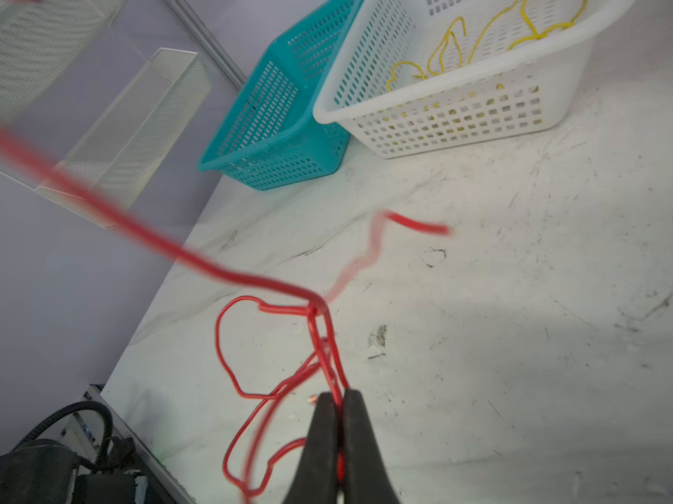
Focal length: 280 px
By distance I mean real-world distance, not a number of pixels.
The spot at x=413, y=180 lies at a distance from the spot at x=158, y=275 of about 0.58 meters.
The nearer to the camera, of the spot at x=624, y=74 and the spot at x=551, y=40, is the spot at x=551, y=40.
The spot at x=242, y=485 lies at roughly 0.27 meters from the camera.
Of the spot at x=20, y=106 and the spot at x=158, y=275, the shallower in depth is the spot at x=20, y=106.
In camera coordinates, the spot at x=383, y=277 has a depth of 0.29 meters.
The straight-line distance between the spot at x=20, y=106 and the spot at x=242, y=485 is 0.53 meters.
